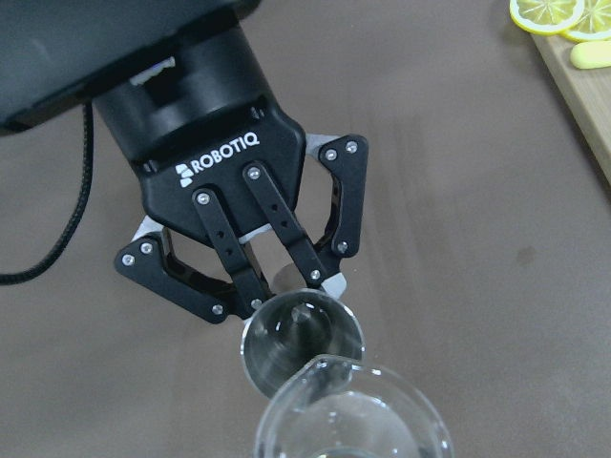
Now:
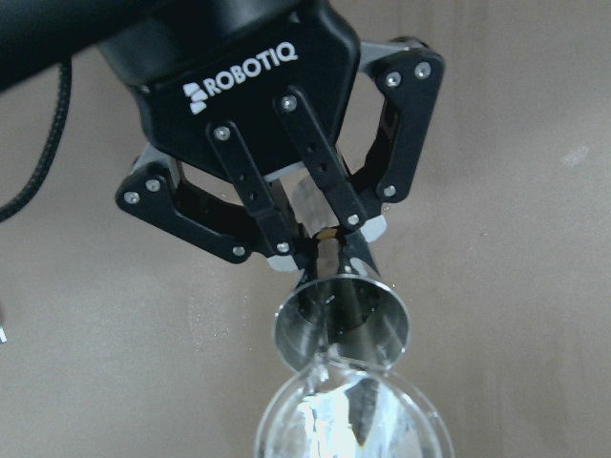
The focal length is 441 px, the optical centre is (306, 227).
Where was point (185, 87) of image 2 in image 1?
[177, 167]
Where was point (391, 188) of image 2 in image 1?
[344, 244]
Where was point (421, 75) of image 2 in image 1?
[350, 150]
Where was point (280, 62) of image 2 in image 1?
[247, 146]
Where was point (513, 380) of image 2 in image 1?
out of view
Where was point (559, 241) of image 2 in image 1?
[538, 341]
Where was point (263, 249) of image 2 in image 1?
[240, 309]
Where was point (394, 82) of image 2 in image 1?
[332, 157]
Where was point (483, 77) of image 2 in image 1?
[434, 201]
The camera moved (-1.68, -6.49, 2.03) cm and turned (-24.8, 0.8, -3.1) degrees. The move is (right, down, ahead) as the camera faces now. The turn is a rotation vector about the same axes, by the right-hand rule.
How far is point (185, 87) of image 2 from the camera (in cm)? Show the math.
Match in image 1: (177, 167)
Lens distortion: small
With the camera's turn undone = (177, 167) rotated by (24.8, -0.8, 3.1) degrees = (156, -64)
Shift in y = -64 − 87 = -151 px
Pixels from centre = -64 − 227 = -291 px
Depth = (focal length × move down − pixels from centre × move ahead) ÷ shift = (441 × (-6.49) − (-291) × 2.03) ÷ (-151) = (-2862.09 − (-590.73)) ÷ (-151) = -2271.36 ÷ (-151) = 15.0 cm
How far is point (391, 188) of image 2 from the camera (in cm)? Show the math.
Match in image 1: (344, 244)
Lens distortion: small
With the camera's turn undone = (344, 244) rotated by (24.8, -0.8, 3.1) degrees = (345, 46)
Shift in y = 46 − 188 = -142 px
Pixels from centre = 46 − 227 = -181 px
Depth = (focal length × move down − pixels from centre × move ahead) ÷ shift = (441 × (-6.49) − (-181) × 2.03) ÷ (-142) = (-2862.09 − (-367.43)) ÷ (-142) = -2494.66 ÷ (-142) = 17.6 cm
